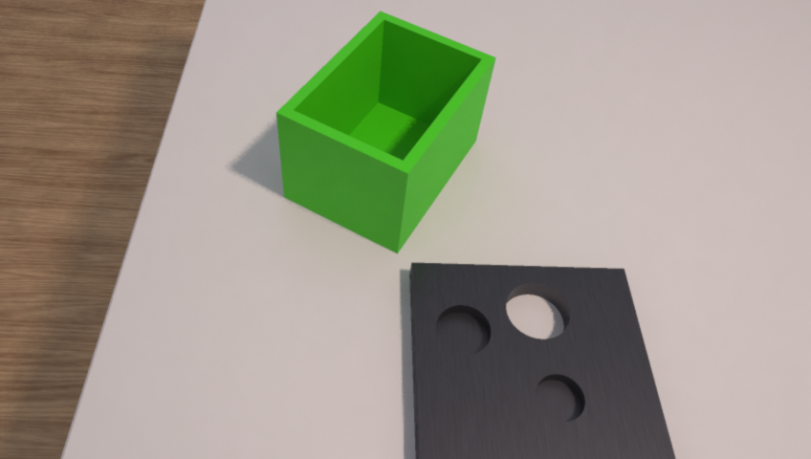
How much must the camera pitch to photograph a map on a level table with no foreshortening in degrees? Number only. 38
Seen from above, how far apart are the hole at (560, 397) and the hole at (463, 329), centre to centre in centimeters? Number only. 6.8
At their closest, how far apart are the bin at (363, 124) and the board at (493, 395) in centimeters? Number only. 1.8
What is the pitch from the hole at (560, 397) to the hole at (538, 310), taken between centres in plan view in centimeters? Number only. 5.8
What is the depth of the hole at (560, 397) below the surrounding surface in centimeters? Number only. 0.8
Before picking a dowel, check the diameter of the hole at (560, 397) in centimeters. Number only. 2.9
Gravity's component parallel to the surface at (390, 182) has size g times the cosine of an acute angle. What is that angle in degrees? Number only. 0
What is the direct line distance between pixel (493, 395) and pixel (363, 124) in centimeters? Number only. 24.0
